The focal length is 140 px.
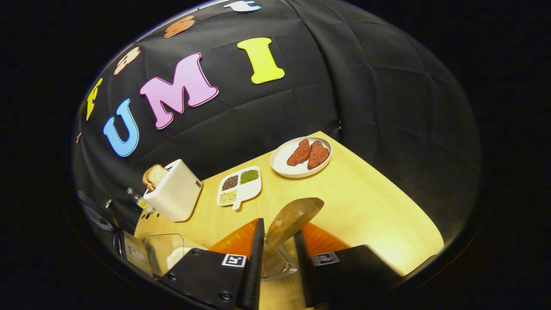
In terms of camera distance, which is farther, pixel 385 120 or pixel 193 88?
pixel 385 120

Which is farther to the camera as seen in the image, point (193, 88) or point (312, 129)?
point (312, 129)

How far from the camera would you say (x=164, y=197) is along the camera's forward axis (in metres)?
0.29

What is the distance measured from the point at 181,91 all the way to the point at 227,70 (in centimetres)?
22.7

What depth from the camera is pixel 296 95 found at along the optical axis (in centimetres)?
58.2

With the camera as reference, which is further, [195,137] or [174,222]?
[195,137]

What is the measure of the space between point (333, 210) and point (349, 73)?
68.7cm

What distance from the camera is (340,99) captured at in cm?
62.3

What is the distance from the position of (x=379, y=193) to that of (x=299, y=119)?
53.0 centimetres

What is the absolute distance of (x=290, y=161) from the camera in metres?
0.41

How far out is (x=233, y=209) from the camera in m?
0.34

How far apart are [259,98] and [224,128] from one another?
0.22m

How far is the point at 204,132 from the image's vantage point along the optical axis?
54.1cm

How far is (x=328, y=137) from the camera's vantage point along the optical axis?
46.6 centimetres

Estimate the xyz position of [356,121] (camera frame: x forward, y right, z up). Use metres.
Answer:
(0.626, 0.429, 0.226)

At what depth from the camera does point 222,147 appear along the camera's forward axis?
595 mm

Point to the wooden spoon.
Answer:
(292, 219)

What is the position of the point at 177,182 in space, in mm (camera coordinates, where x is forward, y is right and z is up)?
(370, -334, -94)
